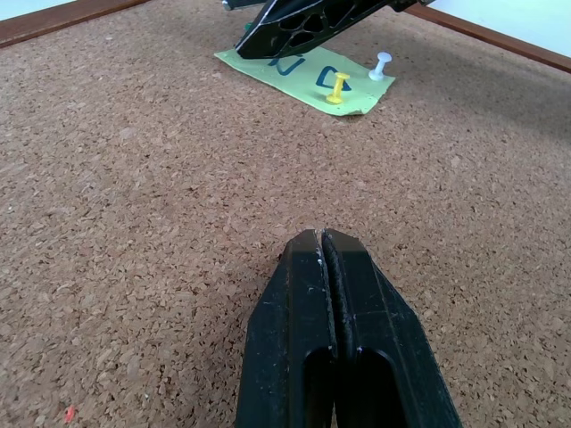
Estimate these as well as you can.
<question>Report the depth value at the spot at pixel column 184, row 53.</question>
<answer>171 millimetres</answer>
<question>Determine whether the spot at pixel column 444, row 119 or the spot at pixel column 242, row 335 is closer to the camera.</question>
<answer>the spot at pixel column 242, row 335</answer>
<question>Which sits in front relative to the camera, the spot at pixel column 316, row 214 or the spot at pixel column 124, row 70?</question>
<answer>the spot at pixel column 316, row 214</answer>
